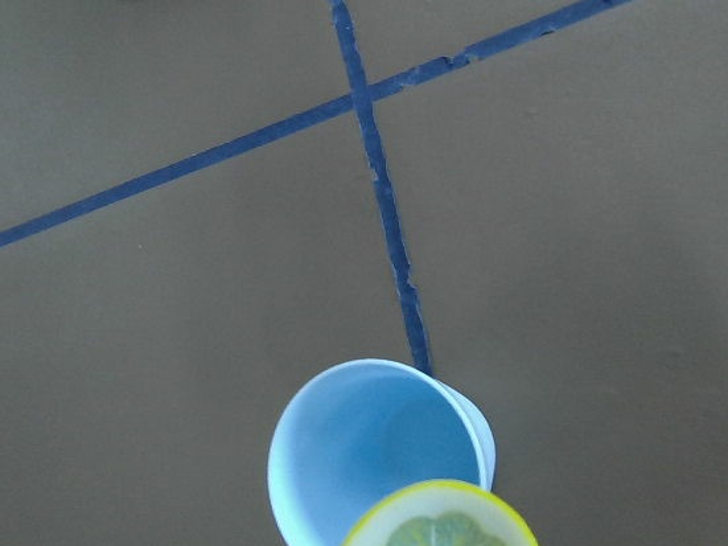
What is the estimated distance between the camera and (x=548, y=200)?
28.0 centimetres

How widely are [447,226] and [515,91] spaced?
0.240ft

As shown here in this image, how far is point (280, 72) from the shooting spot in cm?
34.5

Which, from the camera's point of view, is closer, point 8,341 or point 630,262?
point 630,262

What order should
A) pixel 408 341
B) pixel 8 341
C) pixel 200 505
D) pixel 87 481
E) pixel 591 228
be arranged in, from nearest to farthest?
pixel 591 228
pixel 408 341
pixel 200 505
pixel 87 481
pixel 8 341

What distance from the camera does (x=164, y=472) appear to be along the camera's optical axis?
1.083ft

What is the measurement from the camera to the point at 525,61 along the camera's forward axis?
0.29m

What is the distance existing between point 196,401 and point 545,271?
19.3 cm

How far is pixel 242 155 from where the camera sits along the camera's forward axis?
34.5 centimetres

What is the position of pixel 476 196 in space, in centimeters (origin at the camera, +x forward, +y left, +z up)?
(29.3, -5.4, 3.7)

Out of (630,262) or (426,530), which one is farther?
(630,262)

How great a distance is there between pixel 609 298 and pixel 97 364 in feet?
0.92

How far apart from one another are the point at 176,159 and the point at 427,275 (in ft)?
0.56

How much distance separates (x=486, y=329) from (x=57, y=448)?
25.8 centimetres

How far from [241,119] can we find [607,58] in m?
0.20

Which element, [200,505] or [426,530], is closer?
[426,530]

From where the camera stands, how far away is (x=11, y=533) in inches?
14.18

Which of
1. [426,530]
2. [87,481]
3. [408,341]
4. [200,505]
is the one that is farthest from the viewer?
[87,481]

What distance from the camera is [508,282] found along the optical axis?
281 millimetres

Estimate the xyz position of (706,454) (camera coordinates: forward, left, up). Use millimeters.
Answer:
(242, -138, -73)

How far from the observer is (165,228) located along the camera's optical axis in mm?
356

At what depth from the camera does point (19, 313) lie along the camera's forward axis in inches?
15.18

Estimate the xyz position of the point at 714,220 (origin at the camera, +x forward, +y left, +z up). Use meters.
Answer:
(0.254, -0.148, 0.022)
